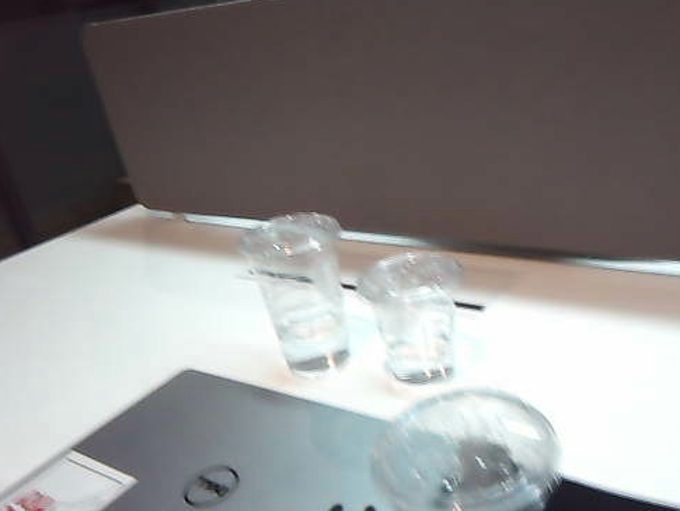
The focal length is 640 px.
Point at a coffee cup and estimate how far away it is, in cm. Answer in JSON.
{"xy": [468, 506], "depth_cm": 29.0}
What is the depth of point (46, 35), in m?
2.738
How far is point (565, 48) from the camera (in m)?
0.645
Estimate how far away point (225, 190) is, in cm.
104.2
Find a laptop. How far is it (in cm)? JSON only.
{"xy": [225, 499], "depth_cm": 46.6}
